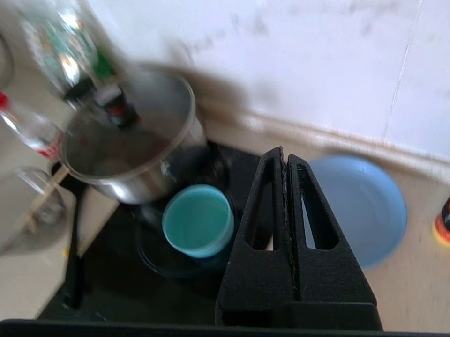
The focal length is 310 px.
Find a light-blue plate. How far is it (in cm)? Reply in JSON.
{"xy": [359, 210], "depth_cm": 50.4}
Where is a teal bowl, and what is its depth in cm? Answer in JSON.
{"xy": [198, 220], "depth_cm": 53.7}
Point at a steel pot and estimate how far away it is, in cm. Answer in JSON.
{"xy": [134, 140], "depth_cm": 53.8}
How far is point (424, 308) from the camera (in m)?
0.42
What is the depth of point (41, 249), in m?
0.59
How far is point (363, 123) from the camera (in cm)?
49.0
